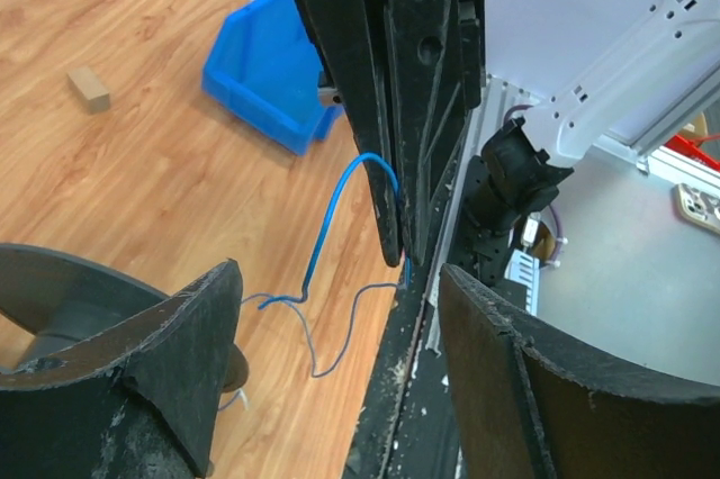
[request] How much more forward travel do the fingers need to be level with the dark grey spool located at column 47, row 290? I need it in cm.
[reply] 7.1 centimetres
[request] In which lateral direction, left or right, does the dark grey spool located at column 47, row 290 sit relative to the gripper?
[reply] left
